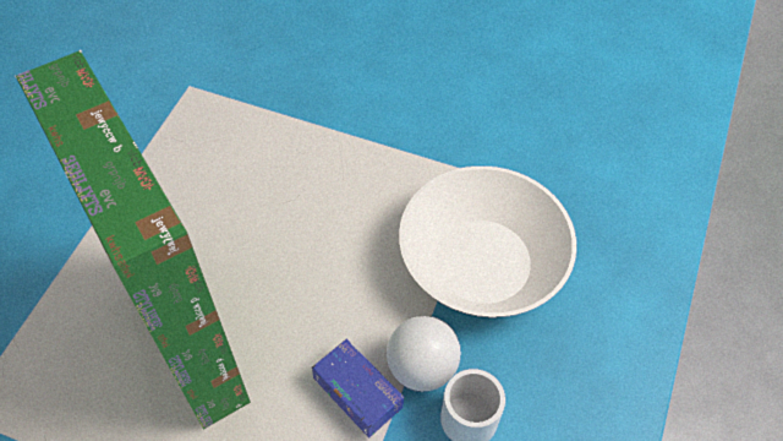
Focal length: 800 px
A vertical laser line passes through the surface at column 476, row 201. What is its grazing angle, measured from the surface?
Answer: about 38°
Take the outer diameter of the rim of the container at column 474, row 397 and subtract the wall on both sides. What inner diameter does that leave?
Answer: about 37 mm
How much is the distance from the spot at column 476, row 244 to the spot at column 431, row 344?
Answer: about 140 mm
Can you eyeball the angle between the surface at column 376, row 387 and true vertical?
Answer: about 90°
